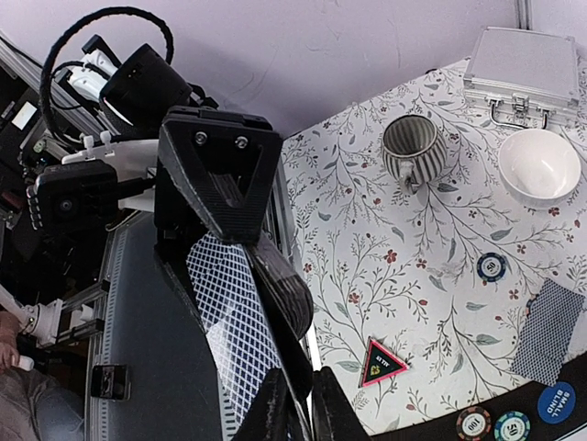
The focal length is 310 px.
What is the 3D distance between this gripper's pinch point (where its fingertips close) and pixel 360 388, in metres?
0.309

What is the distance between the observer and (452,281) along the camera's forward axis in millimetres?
361

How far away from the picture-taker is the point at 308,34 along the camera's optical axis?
55.4 centimetres

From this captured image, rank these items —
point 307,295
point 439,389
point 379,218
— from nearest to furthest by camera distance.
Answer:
1. point 307,295
2. point 439,389
3. point 379,218

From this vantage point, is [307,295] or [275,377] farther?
[307,295]

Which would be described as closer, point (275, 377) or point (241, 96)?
point (275, 377)

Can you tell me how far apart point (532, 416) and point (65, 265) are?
3.103 m

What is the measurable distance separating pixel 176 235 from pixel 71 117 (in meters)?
0.585

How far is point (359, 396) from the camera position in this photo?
341 millimetres

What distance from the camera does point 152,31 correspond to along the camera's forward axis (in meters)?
0.492

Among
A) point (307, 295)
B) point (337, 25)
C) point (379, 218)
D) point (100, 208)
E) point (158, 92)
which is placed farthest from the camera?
point (337, 25)

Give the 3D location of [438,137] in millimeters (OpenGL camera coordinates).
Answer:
(201, 114, -397)

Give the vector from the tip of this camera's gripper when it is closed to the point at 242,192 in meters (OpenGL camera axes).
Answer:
(-0.027, 0.065, -0.058)

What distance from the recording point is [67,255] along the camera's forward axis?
2309mm

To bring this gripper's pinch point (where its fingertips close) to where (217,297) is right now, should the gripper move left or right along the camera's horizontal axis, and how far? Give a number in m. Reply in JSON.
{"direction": "left", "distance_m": 0.036}

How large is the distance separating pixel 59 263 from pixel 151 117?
292.1 cm

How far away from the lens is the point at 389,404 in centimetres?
31.9

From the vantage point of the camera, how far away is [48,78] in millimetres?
140

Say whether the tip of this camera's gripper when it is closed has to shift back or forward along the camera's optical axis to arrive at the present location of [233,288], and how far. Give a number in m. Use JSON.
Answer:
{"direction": "forward", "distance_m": 0.034}

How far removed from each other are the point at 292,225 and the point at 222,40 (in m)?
0.387

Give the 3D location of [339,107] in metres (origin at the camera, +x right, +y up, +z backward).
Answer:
(0.105, 0.261, -0.700)

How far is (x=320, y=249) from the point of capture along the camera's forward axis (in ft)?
1.586

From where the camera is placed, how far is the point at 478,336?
0.310 meters

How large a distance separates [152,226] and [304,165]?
0.436 m

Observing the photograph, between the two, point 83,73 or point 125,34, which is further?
point 125,34

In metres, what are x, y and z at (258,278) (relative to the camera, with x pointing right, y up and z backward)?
(-0.013, -0.021, -0.109)

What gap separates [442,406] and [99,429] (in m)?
0.688
